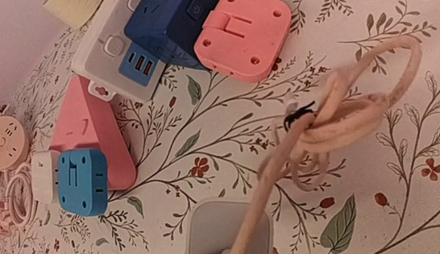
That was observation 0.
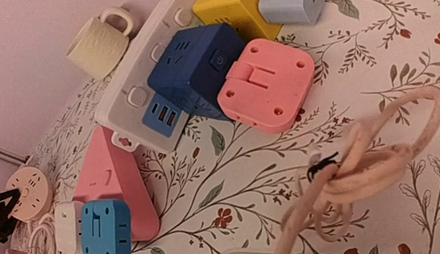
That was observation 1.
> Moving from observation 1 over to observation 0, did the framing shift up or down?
down
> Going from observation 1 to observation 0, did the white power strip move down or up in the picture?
up
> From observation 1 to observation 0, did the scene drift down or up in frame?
up
